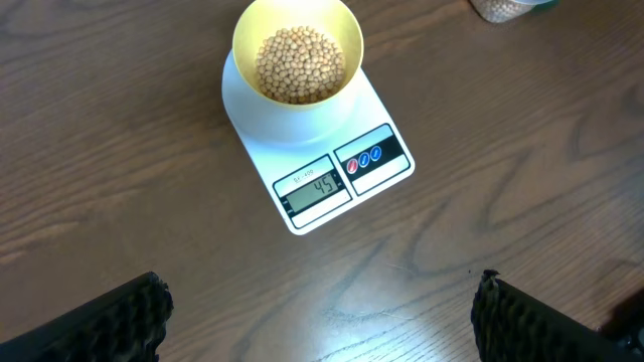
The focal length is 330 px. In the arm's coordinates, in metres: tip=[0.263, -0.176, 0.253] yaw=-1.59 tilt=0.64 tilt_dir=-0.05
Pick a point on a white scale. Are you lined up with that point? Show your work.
White scale: pixel (323, 174)
Where the gripper would land if it went straight down: (316, 257)
Error right in the image ~ 0.006 m
Error up in the image ~ 0.085 m
Image right, in the arm's axes = (cos(yaw), sin(yaw)) = (cos(-1.59), sin(-1.59)) = (-0.019, -1.000)
Image up, in the arm's axes = (-sin(yaw), cos(yaw)) = (1.000, -0.019)
Move = error right * image right + error up * image up = 0.006 * (-0.019, -1.000) + 0.085 * (1.000, -0.019) = (0.085, -0.008) m
Target = tip + move = (0.263, -0.176) + (0.085, -0.008) = (0.348, -0.184) m
Length of the move = sqrt(0.085**2 + (-0.008)**2) = 0.085 m
Lined up (within 0.02 m)? 0.085 >= 0.02, so no
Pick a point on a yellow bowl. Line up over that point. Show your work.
Yellow bowl: pixel (340, 26)
Where the gripper would land if it went straight down: (316, 257)
Error right in the image ~ 0.020 m
Error up in the image ~ 0.225 m
Image right, in the arm's axes = (cos(yaw), sin(yaw)) = (cos(-1.59), sin(-1.59)) = (-0.019, -1.000)
Image up, in the arm's axes = (-sin(yaw), cos(yaw)) = (1.000, -0.019)
Move = error right * image right + error up * image up = 0.020 * (-0.019, -1.000) + 0.225 * (1.000, -0.019) = (0.225, -0.024) m
Target = tip + move = (0.263, -0.176) + (0.225, -0.024) = (0.488, -0.200) m
Length of the move = sqrt(0.225**2 + (-0.024)**2) = 0.226 m
Lined up to begin with (within 0.02 m)? 0.226 >= 0.02, so no
